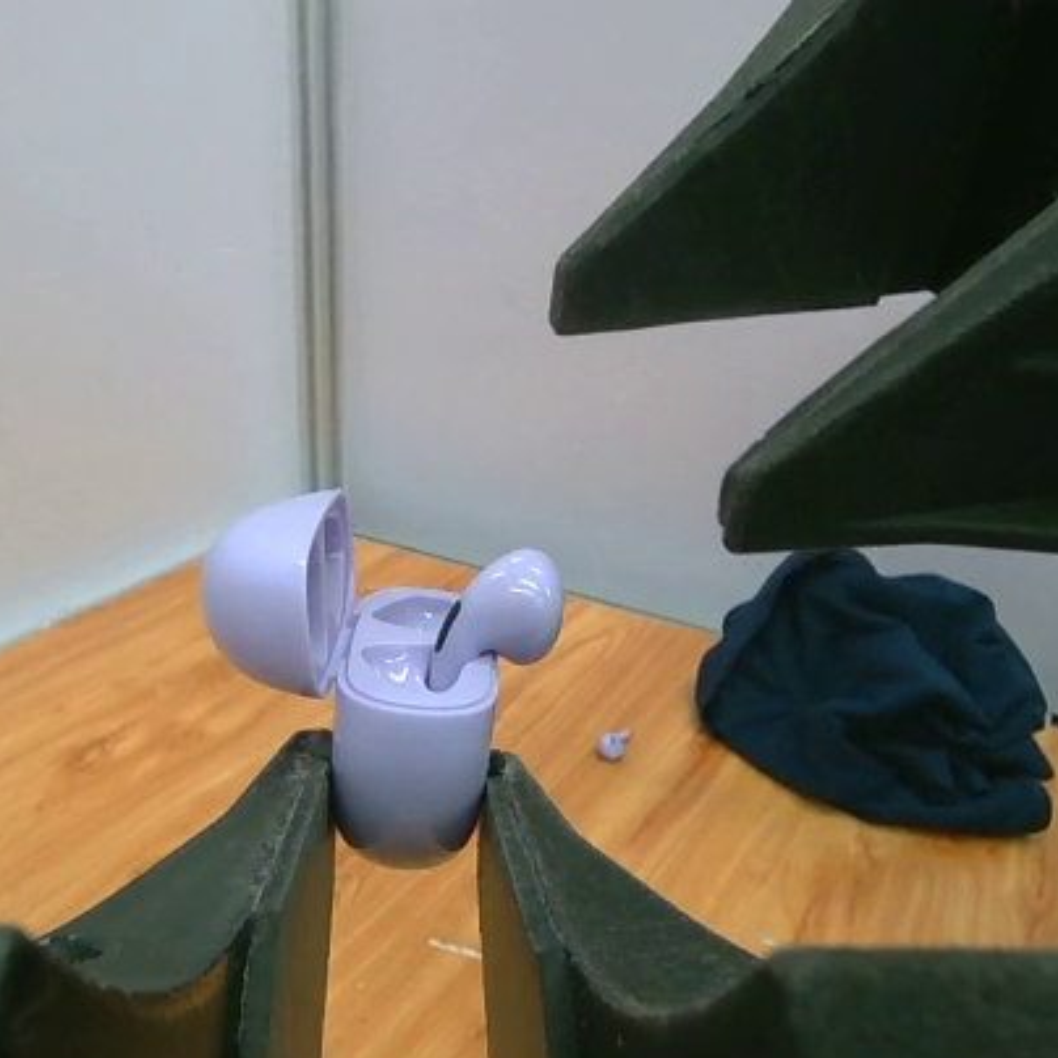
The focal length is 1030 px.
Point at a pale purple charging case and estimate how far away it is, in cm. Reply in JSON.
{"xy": [409, 745], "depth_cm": 12.0}
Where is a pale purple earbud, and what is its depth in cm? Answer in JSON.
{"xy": [509, 614], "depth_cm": 12.7}
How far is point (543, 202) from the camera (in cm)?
79.7
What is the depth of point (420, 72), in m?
0.811
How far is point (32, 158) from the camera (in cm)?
67.0
